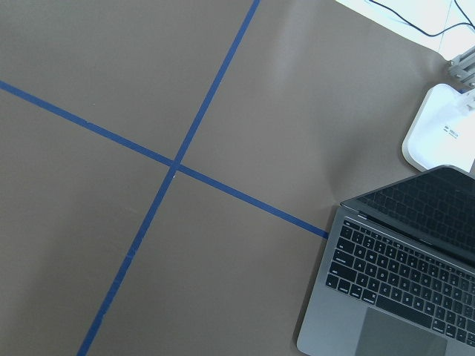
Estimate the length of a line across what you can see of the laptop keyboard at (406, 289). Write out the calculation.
Real size ≈ 10.3 cm
Edge pixels: (396, 315), (422, 253)
Size in the image = √((422 - 396)² + (315 - 253)²) = 67 px
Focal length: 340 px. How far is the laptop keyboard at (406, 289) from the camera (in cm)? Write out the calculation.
Distance from the camera = focal length × real size / size in the image = 340 × 10.3 / 67 = 52.3 cm
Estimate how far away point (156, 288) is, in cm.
45.1
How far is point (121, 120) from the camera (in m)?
0.489
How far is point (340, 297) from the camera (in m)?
0.489
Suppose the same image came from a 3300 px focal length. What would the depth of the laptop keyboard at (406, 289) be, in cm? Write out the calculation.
Distance from the camera = focal length × real size / size in the image = 3300 × 10.3 / 67 = 507.3 cm
